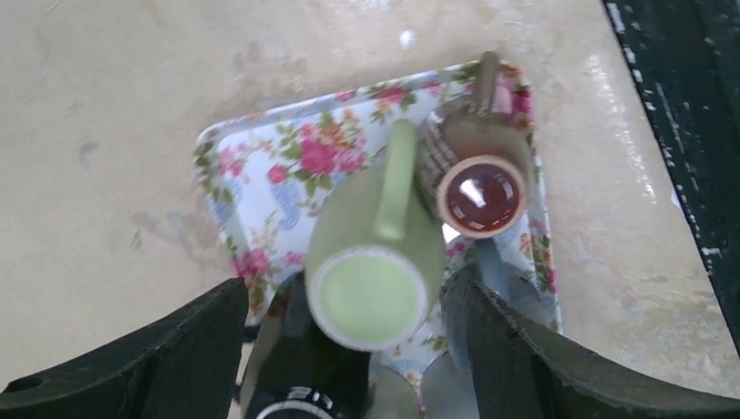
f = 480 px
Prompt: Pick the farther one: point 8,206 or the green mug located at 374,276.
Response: point 8,206

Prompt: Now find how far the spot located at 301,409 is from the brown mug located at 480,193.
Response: ~13.8 centimeters

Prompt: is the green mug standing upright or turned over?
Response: it's turned over, with its base facing up.

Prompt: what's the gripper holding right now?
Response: nothing that i can see

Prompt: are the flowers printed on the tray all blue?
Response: no, many are pink

